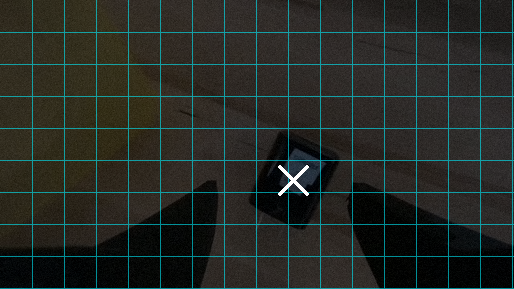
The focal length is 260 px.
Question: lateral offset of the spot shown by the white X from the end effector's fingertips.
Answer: right 0.005 m

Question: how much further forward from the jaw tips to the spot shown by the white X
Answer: 0.015 m

